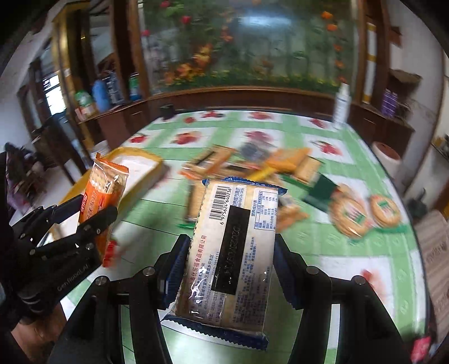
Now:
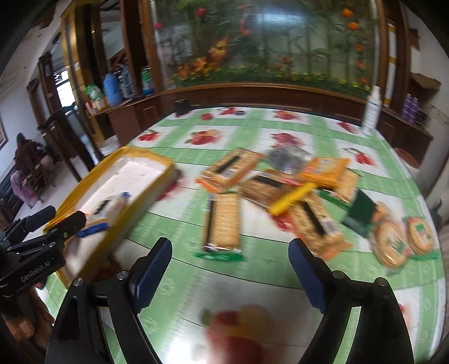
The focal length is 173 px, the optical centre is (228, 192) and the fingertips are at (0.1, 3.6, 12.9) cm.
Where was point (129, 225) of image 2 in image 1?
[125, 210]
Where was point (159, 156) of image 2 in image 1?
[150, 154]
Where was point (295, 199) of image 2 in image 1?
[256, 180]
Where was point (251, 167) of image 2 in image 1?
[225, 159]
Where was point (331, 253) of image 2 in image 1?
[289, 222]
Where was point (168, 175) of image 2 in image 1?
[158, 169]
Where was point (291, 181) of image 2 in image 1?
[254, 167]
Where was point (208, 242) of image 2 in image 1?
[188, 215]
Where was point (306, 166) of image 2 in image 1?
[270, 156]
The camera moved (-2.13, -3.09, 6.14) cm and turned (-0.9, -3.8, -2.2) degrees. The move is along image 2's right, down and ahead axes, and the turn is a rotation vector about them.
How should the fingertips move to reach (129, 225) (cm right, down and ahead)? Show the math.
In image 1: (125, 210)
Lens distortion: too large to triangulate
Depth ≈ 23.1 cm
Right of the camera ≈ -15.3 cm
Down from the camera ≈ 5.0 cm
From the fingertips = (right, down, depth) − fingertips = (-15.3, 5.0, 23.1) − (0.1, 3.6, 12.9) = (-15.4, 1.4, 10.2) cm
If I closed now, would that point be between the fingertips? no
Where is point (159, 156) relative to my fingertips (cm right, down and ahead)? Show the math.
In image 1: (150, 154)
Lens distortion: small
With the camera's turn undone = (150, 154) rotated by (0.9, 3.8, 2.2) degrees = (165, 150)
Disparity in x = 165 − 159 = 6 px, too small to triangulate
Depth ≈ 31.3 cm
Right of the camera ≈ -13.5 cm
Down from the camera ≈ -7.0 cm
From the fingertips = (right, down, depth) − fingertips = (-13.5, -7.0, 31.3) − (0.1, 3.6, 12.9) = (-13.6, -10.6, 18.4) cm
If I closed now, would that point be between the fingertips? no
